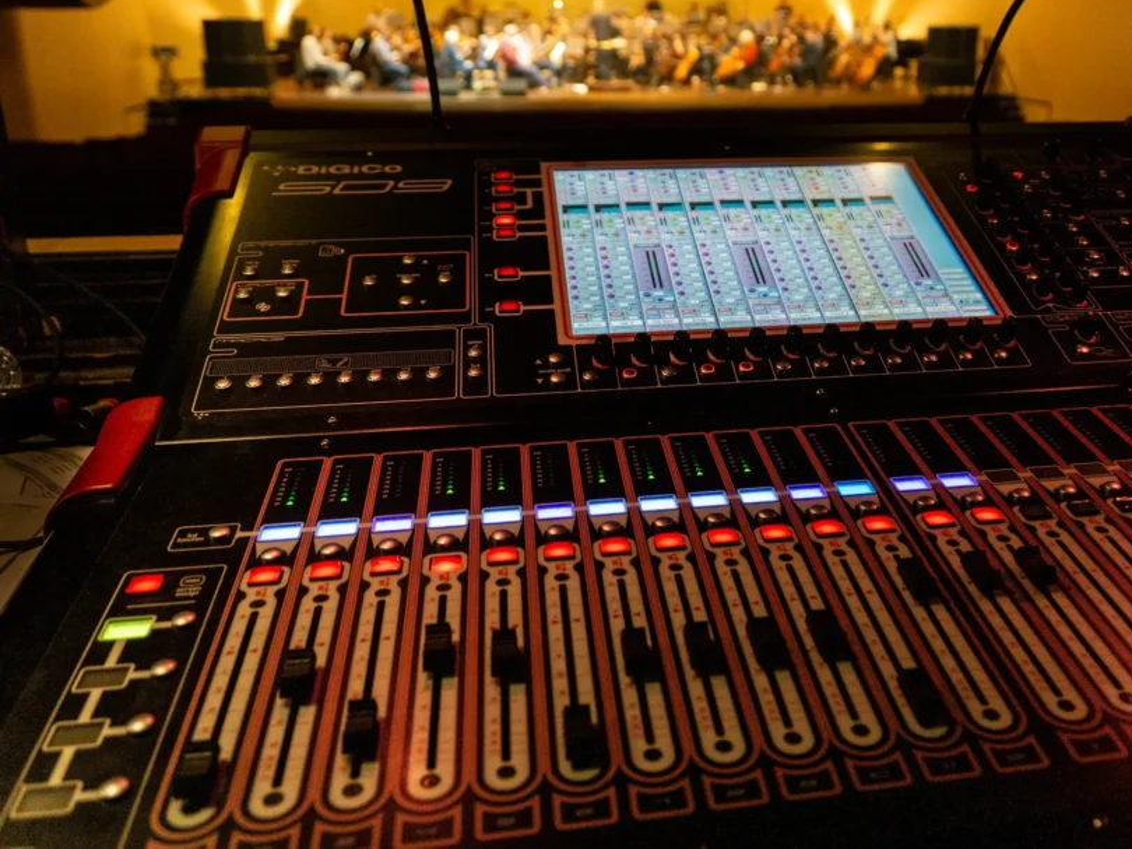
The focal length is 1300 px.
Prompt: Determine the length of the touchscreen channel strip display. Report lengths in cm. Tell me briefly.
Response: It comes to about 30.5 centimeters.

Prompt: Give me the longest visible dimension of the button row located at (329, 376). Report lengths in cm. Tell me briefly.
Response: Somewhere around 15.5 centimeters.

